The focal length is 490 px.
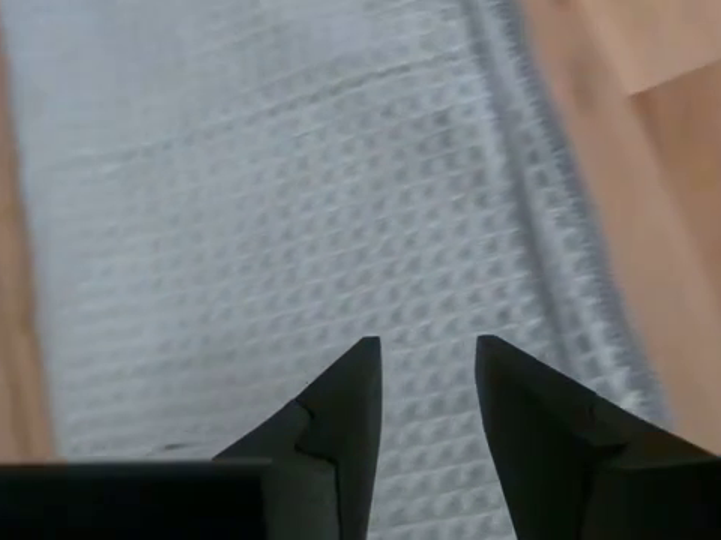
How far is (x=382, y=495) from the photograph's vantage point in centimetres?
14.0

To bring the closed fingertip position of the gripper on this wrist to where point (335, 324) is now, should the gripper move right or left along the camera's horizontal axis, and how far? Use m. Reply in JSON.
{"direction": "left", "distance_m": 0.024}

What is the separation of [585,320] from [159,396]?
13.3 centimetres

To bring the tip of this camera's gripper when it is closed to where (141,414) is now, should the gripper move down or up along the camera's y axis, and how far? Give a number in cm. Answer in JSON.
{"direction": "down", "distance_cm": 2.8}

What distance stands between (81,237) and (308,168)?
86 millimetres

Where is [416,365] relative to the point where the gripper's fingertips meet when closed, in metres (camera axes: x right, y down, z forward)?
(0.000, 0.008, 0.033)

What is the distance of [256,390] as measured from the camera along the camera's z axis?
15.3 centimetres

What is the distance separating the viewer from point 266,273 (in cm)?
15.7

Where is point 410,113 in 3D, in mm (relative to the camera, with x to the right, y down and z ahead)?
(16, -48, 151)

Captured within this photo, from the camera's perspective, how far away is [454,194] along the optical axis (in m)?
0.144

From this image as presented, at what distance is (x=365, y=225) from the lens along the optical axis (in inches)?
5.92

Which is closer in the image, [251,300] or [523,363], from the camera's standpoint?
[523,363]

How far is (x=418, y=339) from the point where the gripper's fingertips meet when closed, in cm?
3.4

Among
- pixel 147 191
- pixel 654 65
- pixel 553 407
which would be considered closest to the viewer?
pixel 553 407

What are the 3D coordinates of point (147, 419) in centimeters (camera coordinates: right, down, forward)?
(-6.9, 4.8, 16.2)

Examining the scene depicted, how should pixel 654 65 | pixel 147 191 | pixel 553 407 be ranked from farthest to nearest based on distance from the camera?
pixel 147 191 > pixel 654 65 > pixel 553 407

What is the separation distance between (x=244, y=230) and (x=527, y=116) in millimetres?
94

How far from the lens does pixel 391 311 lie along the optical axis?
14.5 cm

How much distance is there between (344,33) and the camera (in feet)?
0.524

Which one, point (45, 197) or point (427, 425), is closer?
point (427, 425)

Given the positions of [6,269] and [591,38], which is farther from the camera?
[6,269]

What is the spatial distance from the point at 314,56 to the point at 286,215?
5.4 centimetres

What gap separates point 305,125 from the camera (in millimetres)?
160

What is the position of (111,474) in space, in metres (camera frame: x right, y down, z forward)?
(-0.018, 0.015, 0.036)

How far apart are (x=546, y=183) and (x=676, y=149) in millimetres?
36

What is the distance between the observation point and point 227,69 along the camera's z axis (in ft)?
0.556

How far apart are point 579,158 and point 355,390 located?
0.100 meters
